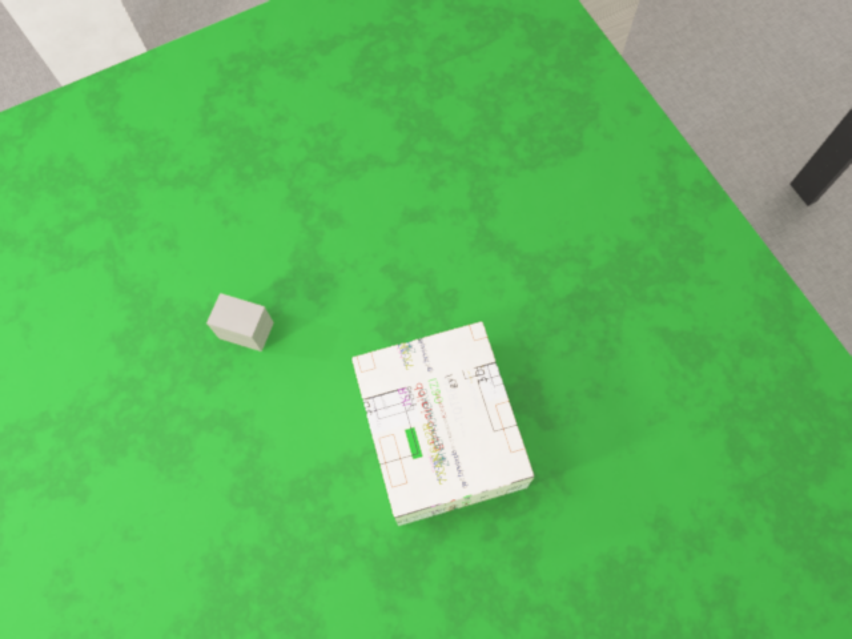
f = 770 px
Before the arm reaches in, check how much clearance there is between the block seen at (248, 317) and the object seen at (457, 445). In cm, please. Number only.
14.3
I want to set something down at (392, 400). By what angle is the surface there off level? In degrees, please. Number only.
0
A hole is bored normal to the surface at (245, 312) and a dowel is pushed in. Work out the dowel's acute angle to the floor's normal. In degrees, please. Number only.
0
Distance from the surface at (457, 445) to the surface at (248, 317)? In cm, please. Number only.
33.1
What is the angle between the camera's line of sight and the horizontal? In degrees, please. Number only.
69
